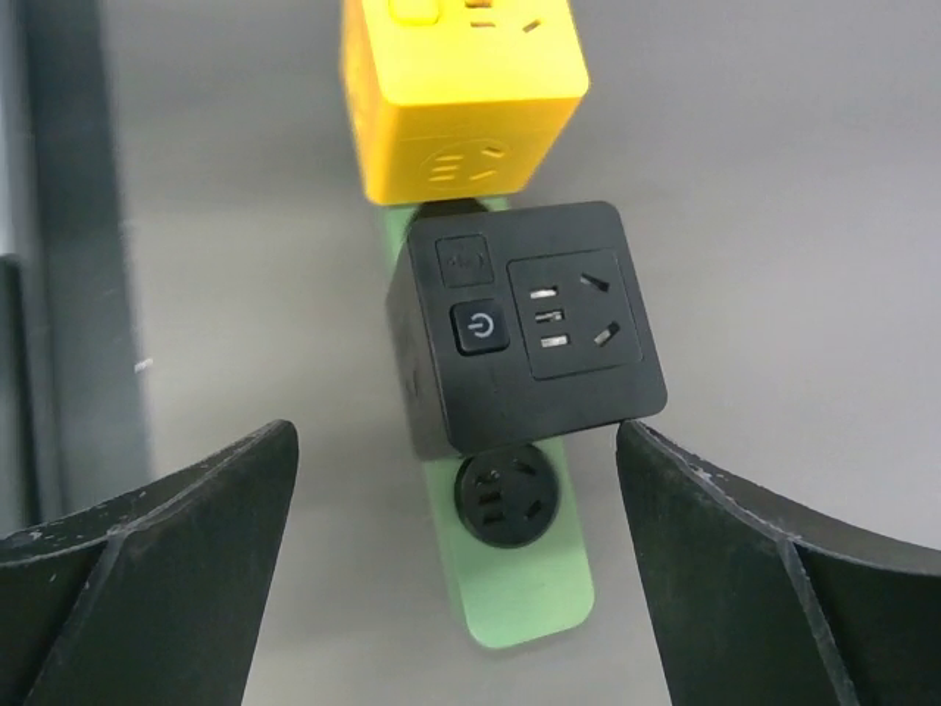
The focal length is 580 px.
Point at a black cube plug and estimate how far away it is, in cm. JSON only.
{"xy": [524, 339], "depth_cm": 14.0}
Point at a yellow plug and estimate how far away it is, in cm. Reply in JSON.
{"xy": [465, 88], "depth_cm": 15.2}
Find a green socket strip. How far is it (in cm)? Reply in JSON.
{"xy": [515, 596], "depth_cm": 20.7}
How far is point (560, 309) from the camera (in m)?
0.143
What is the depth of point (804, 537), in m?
0.078
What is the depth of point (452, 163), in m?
0.184
